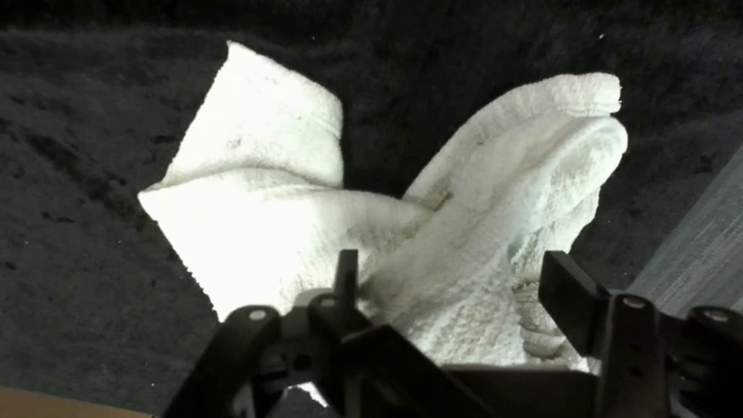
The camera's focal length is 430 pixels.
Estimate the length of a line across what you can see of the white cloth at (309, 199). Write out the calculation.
True span ~ 19.8 cm
Endpoints: (150, 186), (588, 223)
Span in pixels = sqrt((588 - 150)**2 + (223 - 186)**2) = 440 px
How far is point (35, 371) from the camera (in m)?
0.247
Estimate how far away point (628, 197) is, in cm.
21.8
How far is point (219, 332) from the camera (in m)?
0.105
